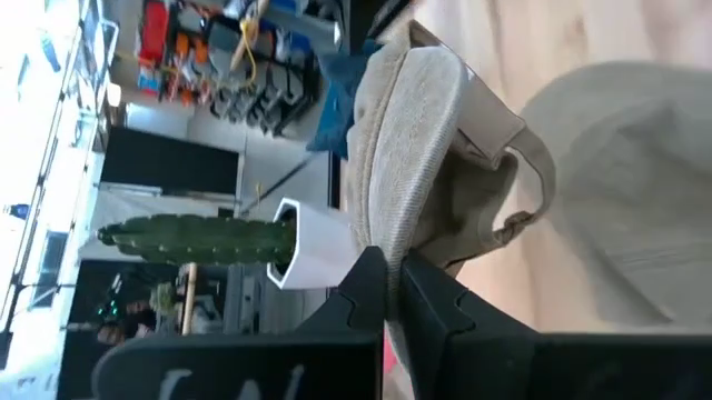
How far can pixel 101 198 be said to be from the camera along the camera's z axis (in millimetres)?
4460

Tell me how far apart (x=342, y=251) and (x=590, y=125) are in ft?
1.162

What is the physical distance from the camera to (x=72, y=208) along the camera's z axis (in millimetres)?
4168

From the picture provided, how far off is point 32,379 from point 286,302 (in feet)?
9.388

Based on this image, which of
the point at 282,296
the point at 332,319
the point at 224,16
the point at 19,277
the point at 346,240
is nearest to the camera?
the point at 332,319

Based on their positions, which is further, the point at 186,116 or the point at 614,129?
the point at 186,116

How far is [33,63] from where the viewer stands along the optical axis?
3867 mm

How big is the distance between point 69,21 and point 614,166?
17.557ft

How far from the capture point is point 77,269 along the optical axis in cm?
406.5

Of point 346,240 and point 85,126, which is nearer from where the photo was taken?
point 346,240

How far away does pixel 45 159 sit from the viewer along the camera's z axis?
401.2 cm

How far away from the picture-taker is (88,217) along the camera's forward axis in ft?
13.927

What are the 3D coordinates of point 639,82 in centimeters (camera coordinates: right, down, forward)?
(23.1, -10.0, 29.4)

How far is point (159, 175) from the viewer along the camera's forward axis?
4778 mm

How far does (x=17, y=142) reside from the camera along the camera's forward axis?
12.583 ft

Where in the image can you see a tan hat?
[406,145]

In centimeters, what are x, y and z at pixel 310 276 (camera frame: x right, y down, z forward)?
(-7.1, 10.7, 53.4)

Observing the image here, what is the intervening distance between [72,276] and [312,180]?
123.33 inches
